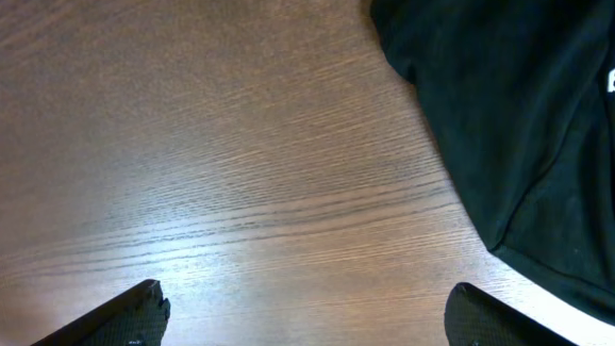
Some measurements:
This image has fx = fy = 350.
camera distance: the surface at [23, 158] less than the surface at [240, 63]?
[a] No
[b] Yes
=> [a] No
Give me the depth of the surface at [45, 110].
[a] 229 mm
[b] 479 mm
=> [a] 229 mm
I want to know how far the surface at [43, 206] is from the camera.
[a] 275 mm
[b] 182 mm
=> [a] 275 mm
